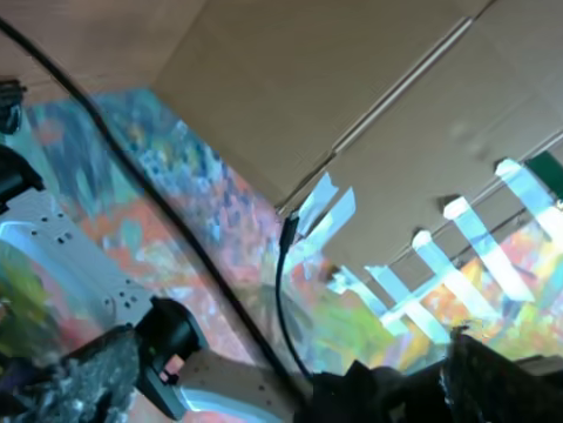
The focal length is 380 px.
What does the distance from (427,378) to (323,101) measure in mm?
713

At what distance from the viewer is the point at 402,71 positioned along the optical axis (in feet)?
2.629

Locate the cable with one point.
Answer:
(194, 246)

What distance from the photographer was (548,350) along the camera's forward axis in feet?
3.257

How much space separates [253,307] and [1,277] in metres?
0.967

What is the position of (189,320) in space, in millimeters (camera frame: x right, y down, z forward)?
(-113, 134, 474)

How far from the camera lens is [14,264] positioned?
1371 millimetres

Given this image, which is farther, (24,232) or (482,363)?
(24,232)

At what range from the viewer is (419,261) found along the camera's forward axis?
0.976 m

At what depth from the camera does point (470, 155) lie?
83.5 cm

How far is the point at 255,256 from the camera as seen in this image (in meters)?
1.100

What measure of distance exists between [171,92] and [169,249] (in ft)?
1.547

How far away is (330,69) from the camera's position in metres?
0.836

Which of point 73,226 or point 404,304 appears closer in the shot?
point 73,226

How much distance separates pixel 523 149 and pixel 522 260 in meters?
0.282

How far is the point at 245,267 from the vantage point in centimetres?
112.5

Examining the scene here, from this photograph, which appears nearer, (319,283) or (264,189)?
(264,189)

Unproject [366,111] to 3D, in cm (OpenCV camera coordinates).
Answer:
(19.2, -22.6, 85.3)
